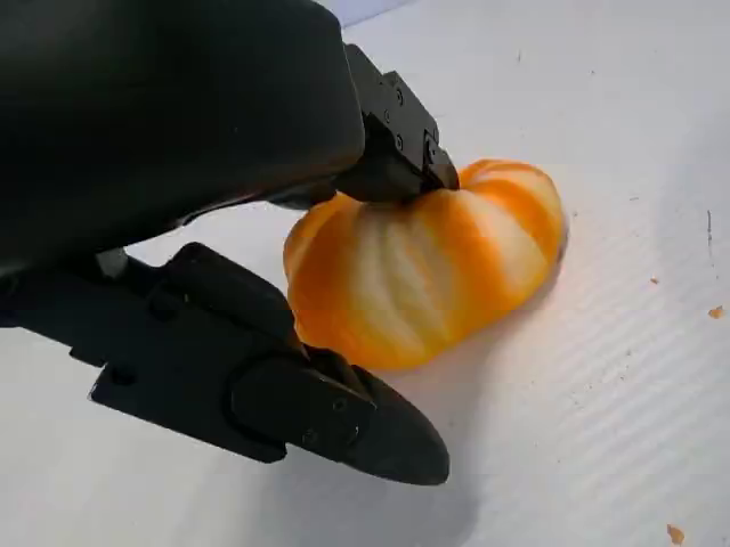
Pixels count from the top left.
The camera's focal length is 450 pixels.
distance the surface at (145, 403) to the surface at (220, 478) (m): 0.112
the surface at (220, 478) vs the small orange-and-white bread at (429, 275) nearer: small orange-and-white bread at (429, 275)
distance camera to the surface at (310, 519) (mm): 146
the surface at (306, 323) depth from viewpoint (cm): 15.6
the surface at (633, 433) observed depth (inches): 4.8
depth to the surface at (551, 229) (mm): 157
